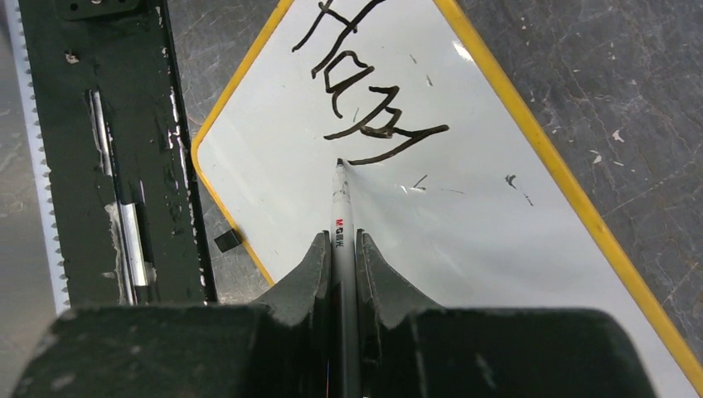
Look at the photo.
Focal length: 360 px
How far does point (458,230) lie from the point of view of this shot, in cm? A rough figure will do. 17 cm.
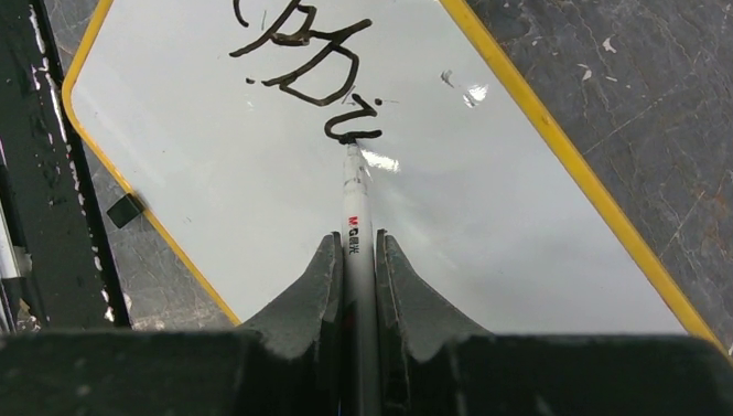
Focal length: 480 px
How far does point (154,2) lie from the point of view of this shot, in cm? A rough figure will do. 20 cm.
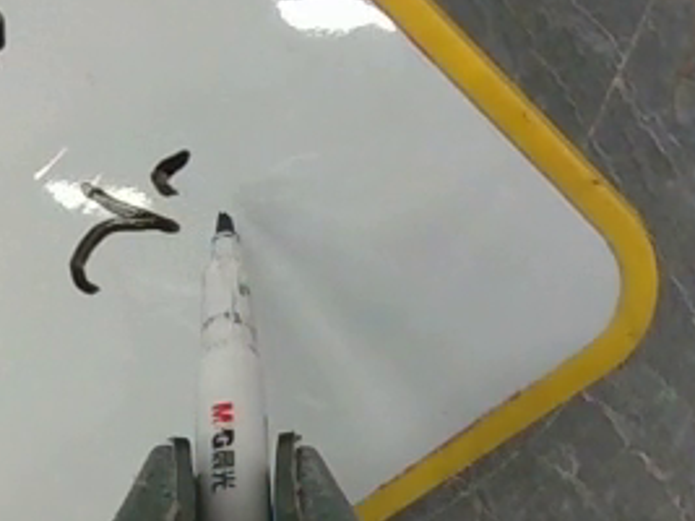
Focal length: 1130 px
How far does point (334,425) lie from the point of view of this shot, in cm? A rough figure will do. 21 cm.
